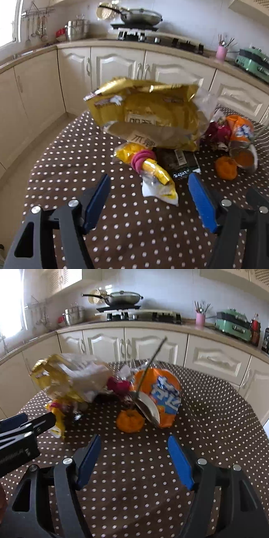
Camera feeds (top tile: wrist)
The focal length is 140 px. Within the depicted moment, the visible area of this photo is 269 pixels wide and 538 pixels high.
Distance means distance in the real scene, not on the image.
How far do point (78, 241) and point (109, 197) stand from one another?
0.345 feet

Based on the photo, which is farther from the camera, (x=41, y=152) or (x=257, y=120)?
(x=41, y=152)

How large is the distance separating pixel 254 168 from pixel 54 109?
1456mm

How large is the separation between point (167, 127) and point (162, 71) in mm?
717

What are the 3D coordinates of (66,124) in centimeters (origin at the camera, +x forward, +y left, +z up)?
(133.4, 71.9, 10.9)

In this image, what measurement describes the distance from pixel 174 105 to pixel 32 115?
1.246 m

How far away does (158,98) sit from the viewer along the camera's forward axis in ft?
0.433

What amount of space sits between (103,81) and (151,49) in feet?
1.413

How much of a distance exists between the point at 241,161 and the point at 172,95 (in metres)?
0.155

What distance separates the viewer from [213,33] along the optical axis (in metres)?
0.821

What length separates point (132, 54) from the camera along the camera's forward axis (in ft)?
2.453

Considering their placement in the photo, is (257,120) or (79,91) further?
(79,91)

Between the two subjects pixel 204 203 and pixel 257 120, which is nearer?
pixel 204 203

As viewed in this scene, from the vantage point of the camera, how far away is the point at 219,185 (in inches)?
6.28

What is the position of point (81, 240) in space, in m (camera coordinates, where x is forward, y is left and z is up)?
(0.047, 0.026, -0.048)

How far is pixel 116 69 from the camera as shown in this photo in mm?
858

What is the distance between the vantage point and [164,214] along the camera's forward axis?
132 mm

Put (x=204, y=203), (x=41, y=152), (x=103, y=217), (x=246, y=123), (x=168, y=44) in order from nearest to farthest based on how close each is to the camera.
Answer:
1. (x=204, y=203)
2. (x=103, y=217)
3. (x=246, y=123)
4. (x=168, y=44)
5. (x=41, y=152)

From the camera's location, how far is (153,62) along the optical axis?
734 mm

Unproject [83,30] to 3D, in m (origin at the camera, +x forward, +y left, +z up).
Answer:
(1.094, 0.572, 1.086)

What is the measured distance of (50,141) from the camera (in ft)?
3.742

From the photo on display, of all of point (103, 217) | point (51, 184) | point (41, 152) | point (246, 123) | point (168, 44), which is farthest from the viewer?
point (41, 152)

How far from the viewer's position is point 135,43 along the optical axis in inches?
27.15
